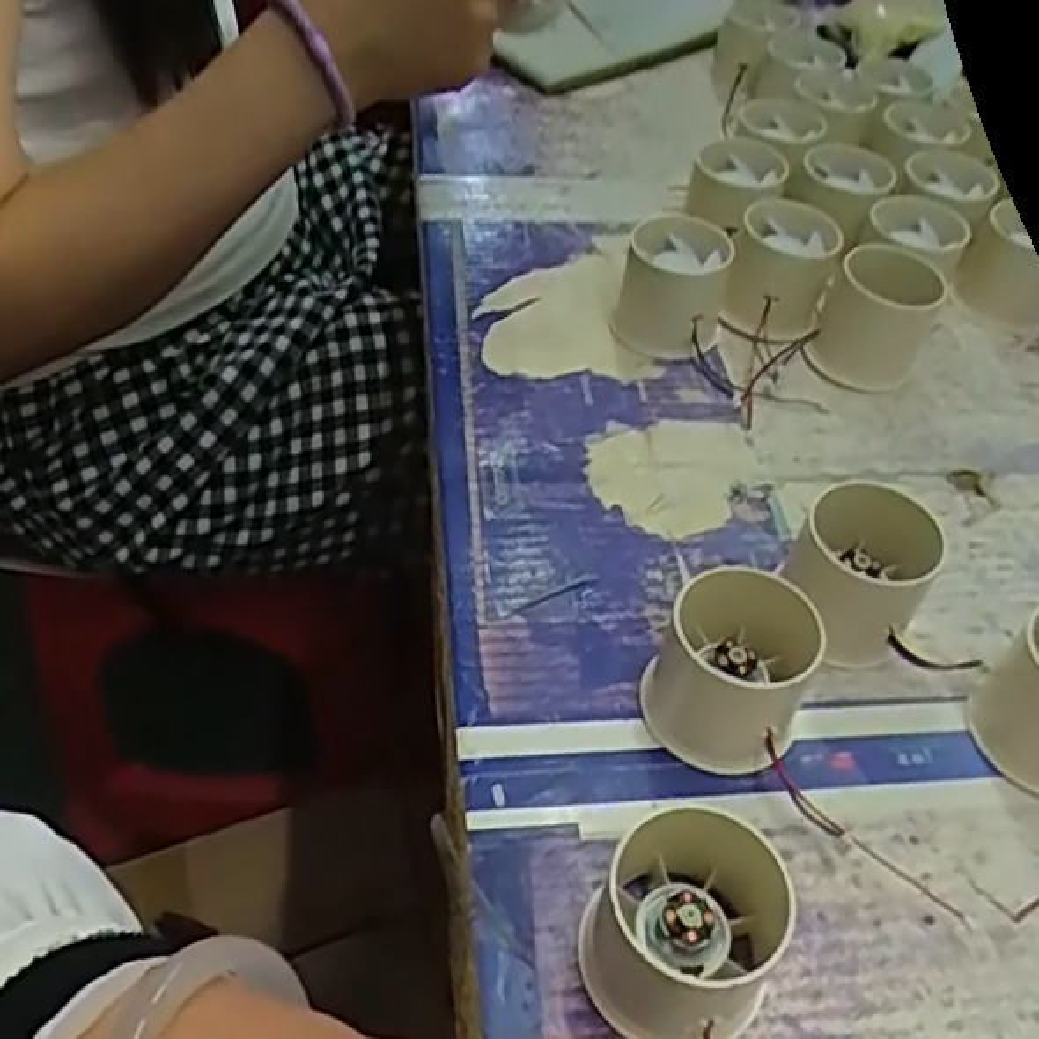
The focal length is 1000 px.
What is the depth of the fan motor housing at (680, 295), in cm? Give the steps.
Edges: (689, 215), (655, 359)
Real size ≈ 7.5 cm
Size in the image = √((689 − 655)² + (359 − 215)²) = 148 px
Distance = focal length × real size / size in the image = 1000 × 7.5 / 148 = 50.7 cm
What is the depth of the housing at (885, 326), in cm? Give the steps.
Edges: (907, 250), (845, 386)
Real size ≈ 7.4 cm
Size in the image = √((907 − 845)² + (386 − 250)²) = 149 px
Distance = focal length × real size / size in the image = 1000 × 7.4 / 149 = 49.7 cm
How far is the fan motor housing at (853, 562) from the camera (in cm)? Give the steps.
Edges: (918, 501), (825, 659)
Real size ≈ 6.9 cm
Size in the image = √((918 − 825)² + (659 − 501)²) = 183 px
Distance = focal length × real size / size in the image = 1000 × 6.9 / 183 = 37.7 cm
